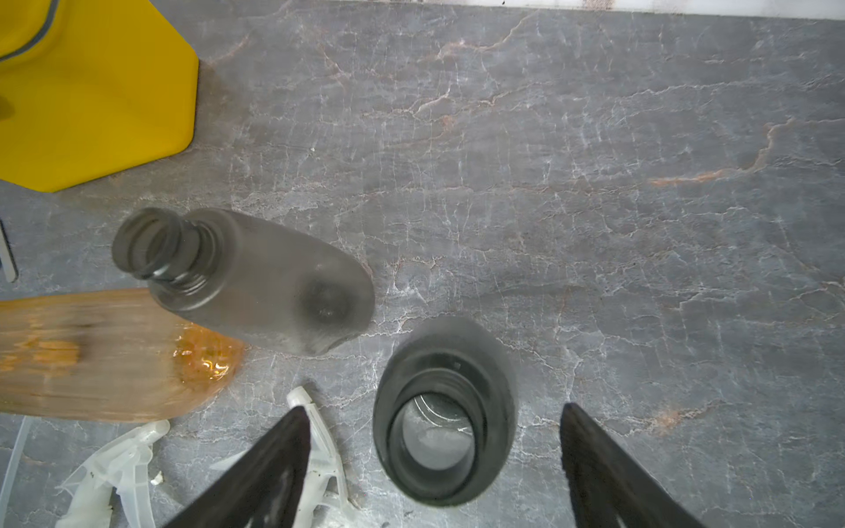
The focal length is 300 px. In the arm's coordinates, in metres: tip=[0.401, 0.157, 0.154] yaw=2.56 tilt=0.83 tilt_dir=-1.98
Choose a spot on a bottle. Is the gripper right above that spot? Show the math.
Bottle: at (101, 356)
Where the gripper would land: (461, 396)
Offset right in the image ≈ -0.342 m
Offset up in the image ≈ 0.024 m
Image right, in the arm's axes = (cos(yaw), sin(yaw)) = (cos(2.56), sin(2.56)) = (-0.836, 0.549)
Image up, in the arm's axes = (-sin(yaw), cos(yaw)) = (-0.549, -0.836)
Move = offset right × image right + offset up × image up = -0.342 × (-0.836, 0.549) + 0.024 × (-0.549, -0.836) = (0.273, -0.208) m
Goal = tip + move = (0.401, 0.157) + (0.273, -0.208) = (0.674, -0.051) m
Distance to move = √(0.273² + (-0.208)²) = 0.343 m
Lined up (within 0.02 m)? 0.343 ≥ 0.02, so no
